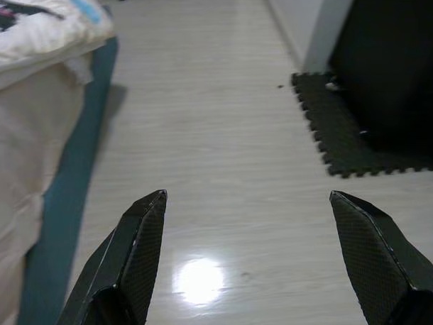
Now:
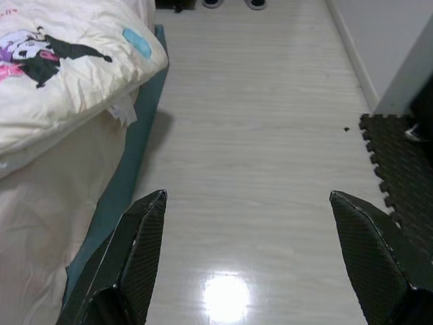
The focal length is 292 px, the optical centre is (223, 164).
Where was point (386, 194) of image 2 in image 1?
[313, 132]
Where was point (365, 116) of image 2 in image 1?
[295, 74]
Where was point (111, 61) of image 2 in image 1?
[63, 19]
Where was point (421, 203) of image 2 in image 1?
[339, 134]
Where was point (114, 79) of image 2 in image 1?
[68, 32]
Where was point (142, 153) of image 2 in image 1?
[101, 118]
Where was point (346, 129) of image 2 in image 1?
[280, 86]
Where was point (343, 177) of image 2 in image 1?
[279, 123]
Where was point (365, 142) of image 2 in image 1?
[297, 95]
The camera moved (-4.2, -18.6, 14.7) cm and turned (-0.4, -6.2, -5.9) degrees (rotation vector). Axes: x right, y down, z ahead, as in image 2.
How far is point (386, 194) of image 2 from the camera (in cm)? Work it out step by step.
Same point in image 1: (313, 132)
Lens distortion: small
Corrected for the turn = (313, 132) rotated by (0.4, 6.2, 5.9) degrees = (352, 140)
Disparity in y = 140 - 194 = -54 px
Pixels from centre = 140 - 164 = -24 px
Depth = (focal length · move down - pixels from centre · move ahead) / disparity = (292 · (-18.6) - (-24) · 14.7) / (-54) = (-5431.2 - (-352.8)) / (-54) = -5078.4 / (-54) = 94.0 cm
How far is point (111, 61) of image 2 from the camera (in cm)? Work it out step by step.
Same point in image 1: (63, 19)
Lens distortion: small
Corrected for the turn = (63, 19) rotated by (0.4, 6.2, 5.9) degrees = (116, 10)
Disparity in y = 10 - 61 = -51 px
Pixels from centre = 10 - 164 = -154 px
Depth = (focal length · move down - pixels from centre · move ahead) / disparity = (292 · (-18.6) - (-154) · 14.7) / (-51) = (-5431.2 - (-2263.8)) / (-51) = -3167.4 / (-51) = 62.1 cm
